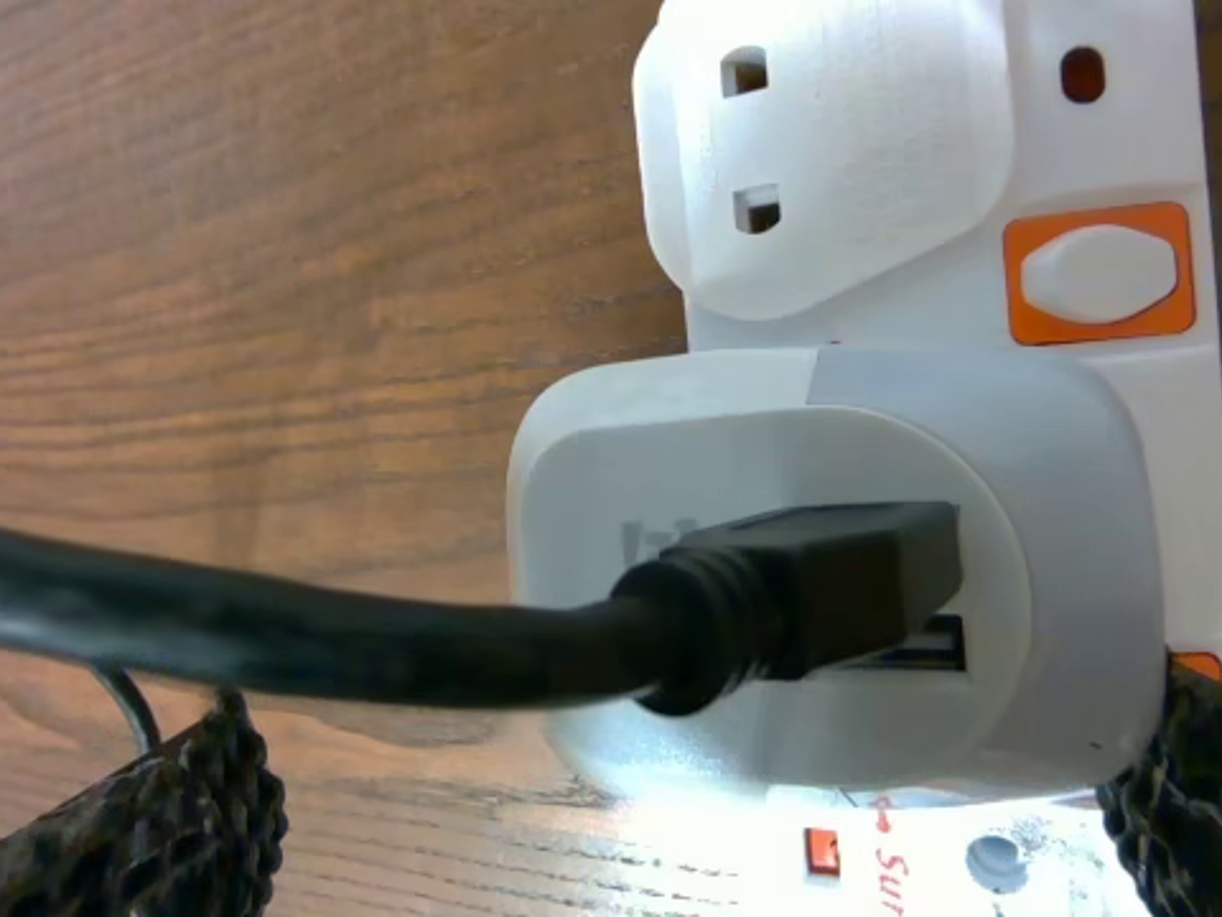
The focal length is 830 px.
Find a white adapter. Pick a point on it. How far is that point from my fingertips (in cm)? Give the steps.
Where the fingertips would meet: pixel (650, 758), depth: about 9.5 cm
White adapter: pixel (927, 174), depth: about 9.8 cm
Forward = object depth - fingertip depth = 9.8 - 9.5 = 0.3 cm
Right of the fingertips: about 3.3 cm
Down from the fingertips: about -6.8 cm
Straight-line distance = sqrt(forward^2 + right^2 + down^2) = sqrt(0.3^2 + 3.3^2 + (-6.8)^2) = 7.6 cm
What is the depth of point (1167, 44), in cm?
9.3
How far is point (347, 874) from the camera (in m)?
0.186
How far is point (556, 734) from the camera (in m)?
0.097
